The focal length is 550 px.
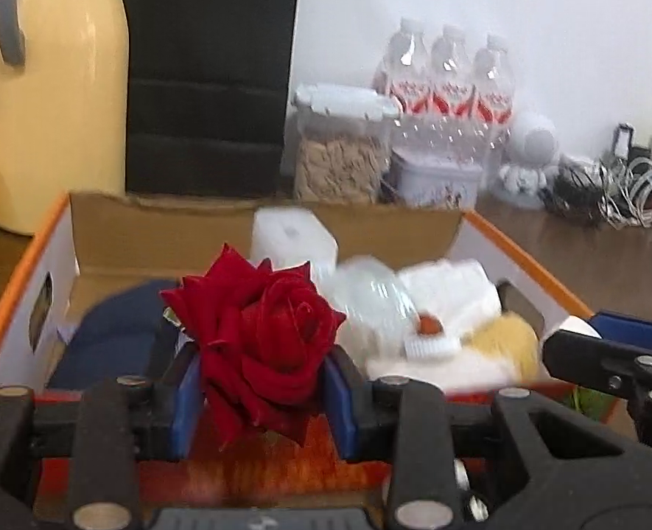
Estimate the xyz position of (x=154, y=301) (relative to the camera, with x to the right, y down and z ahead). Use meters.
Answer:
(-0.099, 0.022, 0.309)

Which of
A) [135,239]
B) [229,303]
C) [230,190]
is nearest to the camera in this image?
[229,303]

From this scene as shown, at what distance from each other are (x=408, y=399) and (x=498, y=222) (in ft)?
2.045

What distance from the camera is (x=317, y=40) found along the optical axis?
67.8 centimetres

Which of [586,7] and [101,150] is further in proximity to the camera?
[586,7]

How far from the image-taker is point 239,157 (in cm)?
60.6

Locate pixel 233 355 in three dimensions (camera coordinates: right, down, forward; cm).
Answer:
(-2.3, 2.3, 13.9)

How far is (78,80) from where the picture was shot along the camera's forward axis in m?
0.422

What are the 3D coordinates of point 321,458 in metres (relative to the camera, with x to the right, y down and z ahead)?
(-0.001, 0.086, 0.235)

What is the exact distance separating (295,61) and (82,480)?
27.07 inches

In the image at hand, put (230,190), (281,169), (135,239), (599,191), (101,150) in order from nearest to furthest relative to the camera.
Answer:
(135,239) < (101,150) < (230,190) < (281,169) < (599,191)

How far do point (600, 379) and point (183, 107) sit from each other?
0.518 metres

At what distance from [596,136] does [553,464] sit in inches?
34.93

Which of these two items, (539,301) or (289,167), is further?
(289,167)

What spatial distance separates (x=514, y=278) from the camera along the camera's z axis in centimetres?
39.3

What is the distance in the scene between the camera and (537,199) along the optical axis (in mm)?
783

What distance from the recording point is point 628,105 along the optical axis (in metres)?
0.805

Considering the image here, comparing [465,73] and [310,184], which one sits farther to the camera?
[465,73]

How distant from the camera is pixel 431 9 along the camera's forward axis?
0.685 meters

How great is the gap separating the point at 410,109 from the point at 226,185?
0.851 feet

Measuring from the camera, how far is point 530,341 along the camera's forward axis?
315 mm

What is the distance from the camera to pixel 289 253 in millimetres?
323

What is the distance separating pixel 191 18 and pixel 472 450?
1.833 ft
